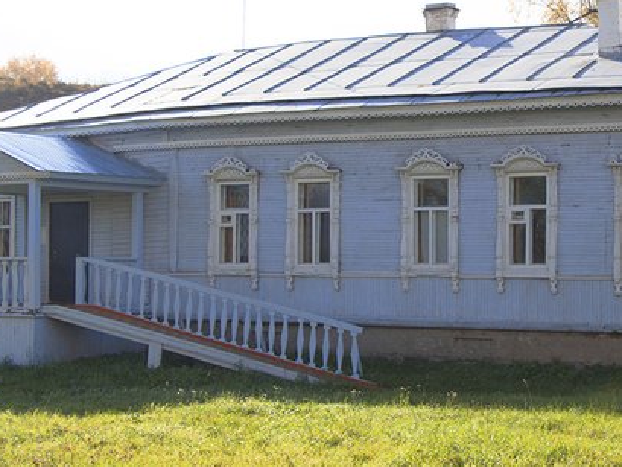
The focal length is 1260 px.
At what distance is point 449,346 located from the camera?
17.5 metres

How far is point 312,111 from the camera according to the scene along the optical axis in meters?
18.3

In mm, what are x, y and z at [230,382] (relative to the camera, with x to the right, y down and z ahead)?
(-981, 1821, 15532)

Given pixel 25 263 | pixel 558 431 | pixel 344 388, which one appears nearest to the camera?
pixel 558 431

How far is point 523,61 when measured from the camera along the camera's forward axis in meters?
18.3

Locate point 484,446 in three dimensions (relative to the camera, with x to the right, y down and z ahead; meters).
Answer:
(1.41, 1.73, 10.23)

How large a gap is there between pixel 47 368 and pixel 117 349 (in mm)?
2353

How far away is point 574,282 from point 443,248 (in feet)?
6.69

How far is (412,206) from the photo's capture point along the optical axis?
17.9 meters

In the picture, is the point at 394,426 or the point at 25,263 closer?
the point at 394,426

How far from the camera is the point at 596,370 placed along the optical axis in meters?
16.1

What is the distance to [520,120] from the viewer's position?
55.6ft

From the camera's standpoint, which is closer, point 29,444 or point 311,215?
point 29,444

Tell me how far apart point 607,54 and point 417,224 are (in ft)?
12.0

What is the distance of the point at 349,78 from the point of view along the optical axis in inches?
772

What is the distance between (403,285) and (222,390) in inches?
156

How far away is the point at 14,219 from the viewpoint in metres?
21.5

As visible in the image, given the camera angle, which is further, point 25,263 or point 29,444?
point 25,263

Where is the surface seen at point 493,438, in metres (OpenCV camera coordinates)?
(1.53, 1.73, 10.56)

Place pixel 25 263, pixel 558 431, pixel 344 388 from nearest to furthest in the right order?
pixel 558 431, pixel 344 388, pixel 25 263

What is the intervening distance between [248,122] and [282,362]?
4212 mm

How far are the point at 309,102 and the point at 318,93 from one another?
1.13 ft

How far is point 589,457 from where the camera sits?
31.8 feet
